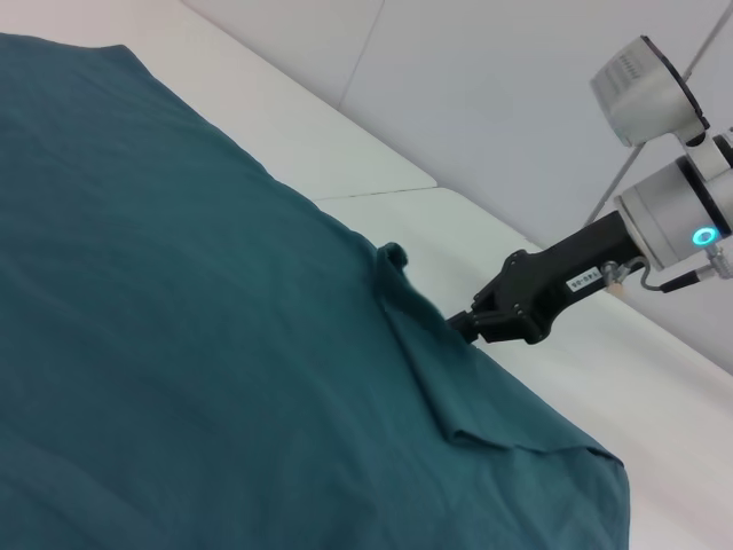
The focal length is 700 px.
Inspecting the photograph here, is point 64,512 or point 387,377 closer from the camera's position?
point 64,512

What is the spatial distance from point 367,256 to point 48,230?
9.96 inches

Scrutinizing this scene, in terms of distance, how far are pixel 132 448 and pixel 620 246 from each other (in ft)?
1.077

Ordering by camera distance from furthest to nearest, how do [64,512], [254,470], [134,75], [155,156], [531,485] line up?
[134,75]
[155,156]
[531,485]
[254,470]
[64,512]

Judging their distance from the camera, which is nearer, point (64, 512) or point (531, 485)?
point (64, 512)

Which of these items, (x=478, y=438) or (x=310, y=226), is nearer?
(x=478, y=438)

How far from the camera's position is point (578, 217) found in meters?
0.832

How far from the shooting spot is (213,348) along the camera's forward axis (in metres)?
0.407

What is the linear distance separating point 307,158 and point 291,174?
6.7 centimetres

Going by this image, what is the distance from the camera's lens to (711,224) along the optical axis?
0.442 m

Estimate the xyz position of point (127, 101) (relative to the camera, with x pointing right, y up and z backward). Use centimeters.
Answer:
(-22.0, 16.9, -66.8)

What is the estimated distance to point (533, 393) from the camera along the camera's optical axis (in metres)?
0.504

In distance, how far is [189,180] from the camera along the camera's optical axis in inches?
22.99

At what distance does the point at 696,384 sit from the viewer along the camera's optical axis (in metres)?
0.701

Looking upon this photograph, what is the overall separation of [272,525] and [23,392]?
128 mm

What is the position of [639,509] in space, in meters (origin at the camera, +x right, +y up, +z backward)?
(0.184, -0.151, -0.464)

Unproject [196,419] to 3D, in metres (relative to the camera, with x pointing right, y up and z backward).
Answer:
(-0.082, -0.071, -0.352)

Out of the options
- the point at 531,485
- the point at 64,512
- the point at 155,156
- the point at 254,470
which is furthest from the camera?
the point at 155,156

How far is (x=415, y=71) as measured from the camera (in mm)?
911

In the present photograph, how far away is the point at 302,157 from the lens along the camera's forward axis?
0.758 metres

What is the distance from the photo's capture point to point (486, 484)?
0.408 metres

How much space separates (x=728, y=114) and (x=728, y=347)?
25.2 cm

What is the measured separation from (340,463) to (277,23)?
0.801 m
